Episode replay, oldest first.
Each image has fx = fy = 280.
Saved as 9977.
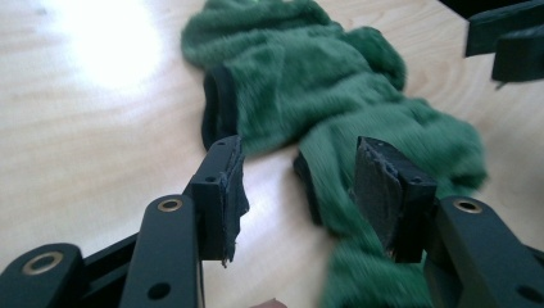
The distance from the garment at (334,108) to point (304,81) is 0.028m.
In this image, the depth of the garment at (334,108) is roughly 0.182m.
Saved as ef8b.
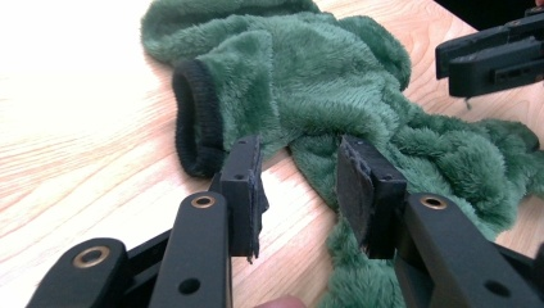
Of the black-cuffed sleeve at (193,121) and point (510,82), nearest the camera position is the black-cuffed sleeve at (193,121).
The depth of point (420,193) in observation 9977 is 0.067m.
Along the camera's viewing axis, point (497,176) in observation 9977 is 0.229m out.
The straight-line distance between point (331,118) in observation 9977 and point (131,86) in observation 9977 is 0.131m.
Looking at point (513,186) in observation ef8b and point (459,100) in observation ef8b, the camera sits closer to point (513,186) in observation ef8b.
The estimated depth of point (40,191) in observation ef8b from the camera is 0.109m.
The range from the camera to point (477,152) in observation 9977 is 0.170m.
